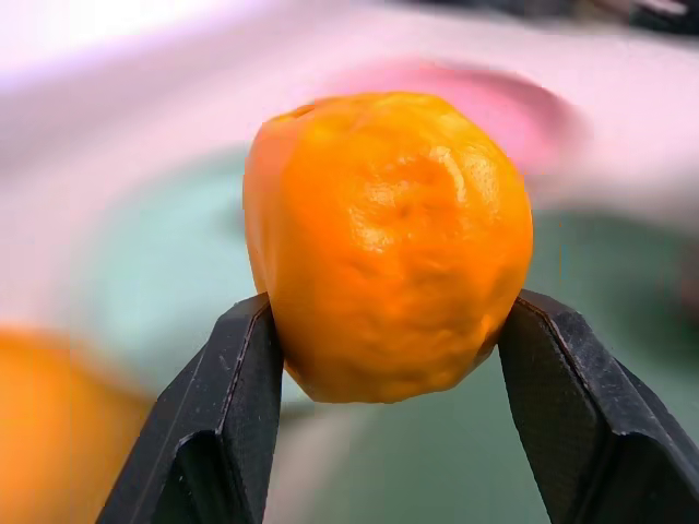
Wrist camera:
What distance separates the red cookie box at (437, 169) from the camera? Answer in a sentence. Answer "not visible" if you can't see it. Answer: not visible
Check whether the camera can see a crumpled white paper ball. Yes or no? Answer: no
